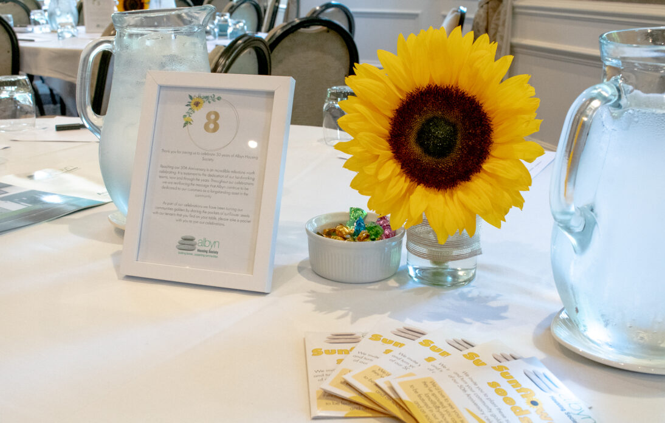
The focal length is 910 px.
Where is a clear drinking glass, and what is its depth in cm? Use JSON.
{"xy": [441, 256], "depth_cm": 85.0}
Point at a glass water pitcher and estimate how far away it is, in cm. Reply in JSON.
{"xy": [128, 80], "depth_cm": 91.8}
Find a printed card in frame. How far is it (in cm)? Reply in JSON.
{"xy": [208, 178], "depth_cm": 86.0}
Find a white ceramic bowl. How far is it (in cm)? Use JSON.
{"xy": [351, 253], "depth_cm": 84.5}
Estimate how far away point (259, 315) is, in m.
0.806
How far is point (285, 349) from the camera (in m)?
0.753
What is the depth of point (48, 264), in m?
0.903
